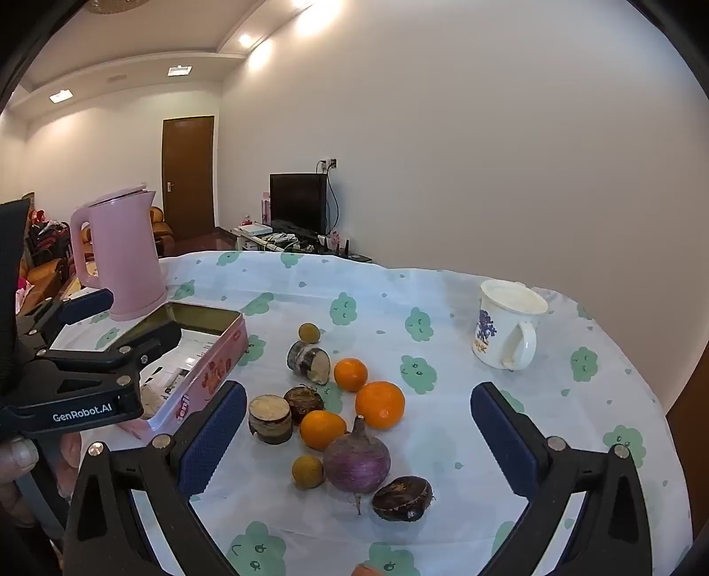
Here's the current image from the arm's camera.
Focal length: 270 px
### Estimate depth: pixel (372, 433). A rough figure will do.
24 centimetres from the camera.

### In terms of distance to the camera, which is greater: pixel (210, 322) or pixel (435, 507)?
Pixel (210, 322), it's more distant.

### Which is nearer in depth, pixel (180, 292) or pixel (485, 410)?
Pixel (485, 410) sits closer.

### Checking: how far is pixel (262, 100) from my camera right now? A rough figure will do.
Its depth is about 215 centimetres.

